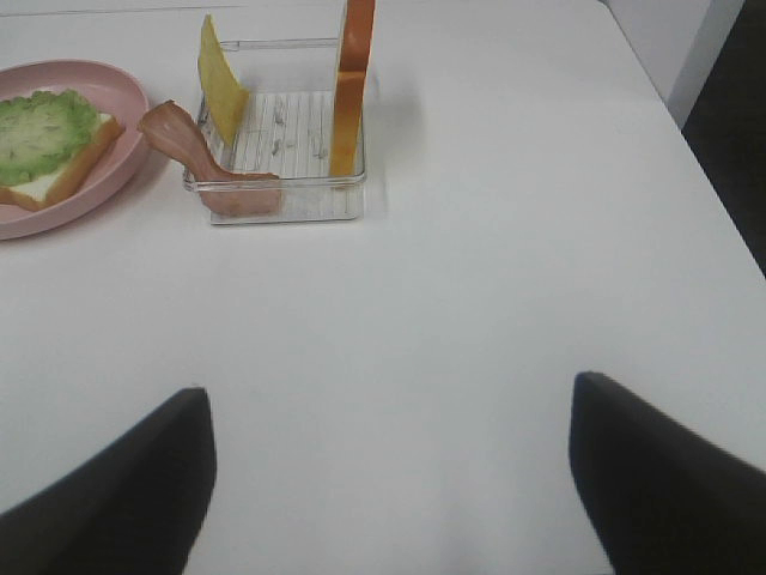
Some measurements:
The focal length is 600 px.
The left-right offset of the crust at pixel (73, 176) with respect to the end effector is 23.7 cm to the left.
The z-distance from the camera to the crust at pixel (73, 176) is 47.6 cm.
